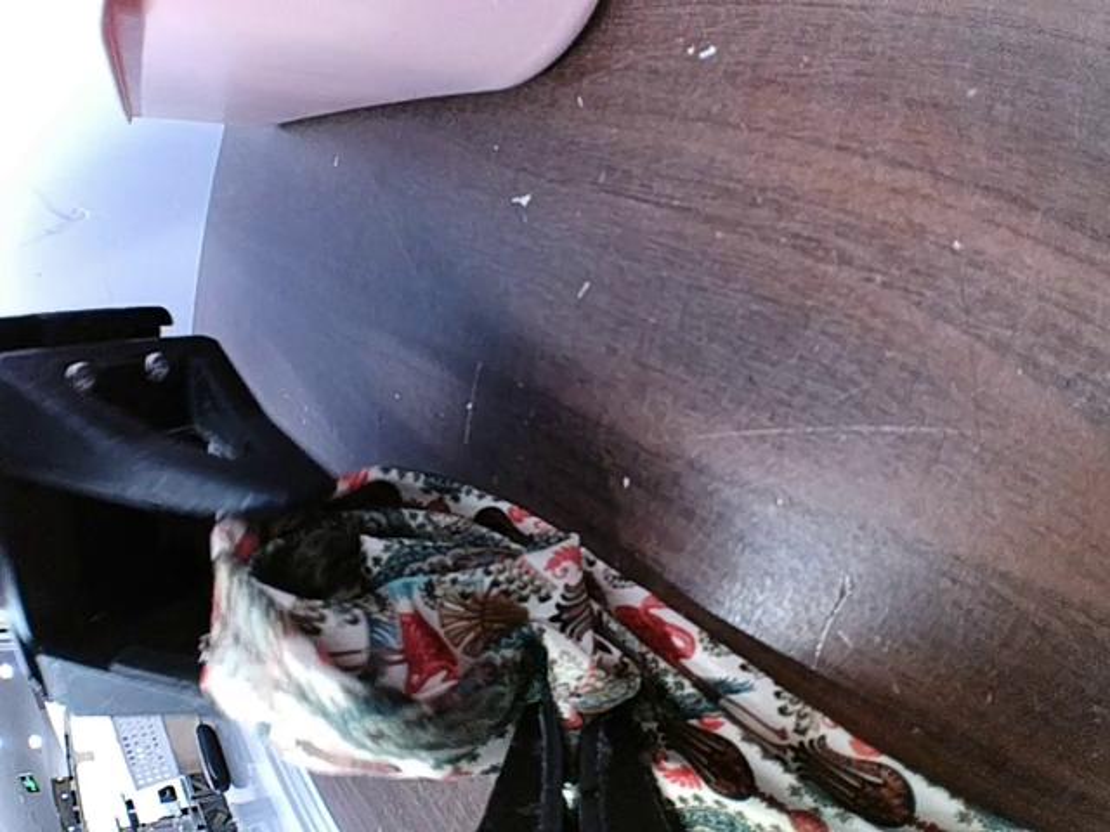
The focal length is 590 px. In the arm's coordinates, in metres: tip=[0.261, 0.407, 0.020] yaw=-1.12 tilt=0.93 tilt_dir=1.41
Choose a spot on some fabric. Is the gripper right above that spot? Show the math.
Fabric: at (391, 623)
Where the gripper would land: (573, 727)
Gap right in the picture ≈ -0.005 m
Gap up in the picture ≈ 0.024 m
Picture right, in the arm's axes = (cos(yaw), sin(yaw)) = (cos(-1.12), sin(-1.12)) = (0.436, -0.900)
Picture up, in the arm's axes = (-sin(yaw), cos(yaw)) = (0.900, 0.436)
Move = gap right × picture right + gap up × picture up = -0.005 × (0.436, -0.900) + 0.024 × (0.900, 0.436) = (0.019, 0.015) m
Target = tip + move = (0.261, 0.407) + (0.019, 0.015) = (0.280, 0.422) m
Length of the move = √(0.019² + 0.015²) = 0.024 m
Lined up (within 0.02 m)? 0.024 ≥ 0.02, so no
